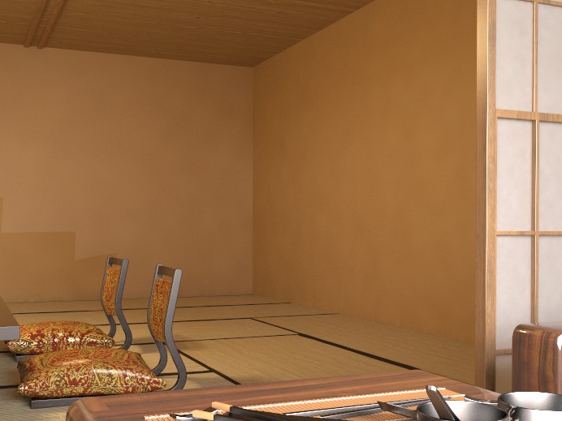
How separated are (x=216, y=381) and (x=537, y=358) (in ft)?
7.20

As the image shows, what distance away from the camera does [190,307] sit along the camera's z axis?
651cm

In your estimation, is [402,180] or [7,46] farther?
[7,46]

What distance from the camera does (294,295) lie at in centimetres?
692

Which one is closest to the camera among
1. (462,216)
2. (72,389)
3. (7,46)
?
(72,389)

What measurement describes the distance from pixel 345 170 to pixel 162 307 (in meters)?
3.11

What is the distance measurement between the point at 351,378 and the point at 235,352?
3203 mm

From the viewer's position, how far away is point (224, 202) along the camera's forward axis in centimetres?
779

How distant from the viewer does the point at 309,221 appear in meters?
6.66

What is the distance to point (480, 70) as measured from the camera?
180cm

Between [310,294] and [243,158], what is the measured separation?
1.98 meters

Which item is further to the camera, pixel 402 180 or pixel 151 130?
pixel 151 130

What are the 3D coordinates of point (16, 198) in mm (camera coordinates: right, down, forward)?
(-2559, -118, 6903)

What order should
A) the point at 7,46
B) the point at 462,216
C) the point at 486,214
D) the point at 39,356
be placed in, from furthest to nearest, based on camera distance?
1. the point at 7,46
2. the point at 462,216
3. the point at 39,356
4. the point at 486,214

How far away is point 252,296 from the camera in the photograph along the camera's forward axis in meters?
7.68

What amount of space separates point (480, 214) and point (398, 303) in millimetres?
3601

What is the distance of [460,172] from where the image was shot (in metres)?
4.69

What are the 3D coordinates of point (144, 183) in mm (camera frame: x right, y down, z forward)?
(-1417, -277, 7427)

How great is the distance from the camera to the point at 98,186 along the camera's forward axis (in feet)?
23.7

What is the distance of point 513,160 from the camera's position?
10.3 ft

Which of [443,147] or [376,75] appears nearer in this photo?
[443,147]

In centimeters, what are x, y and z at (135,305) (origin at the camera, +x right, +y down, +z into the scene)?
(-137, 89, 669)

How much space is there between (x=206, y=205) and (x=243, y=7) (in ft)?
8.16
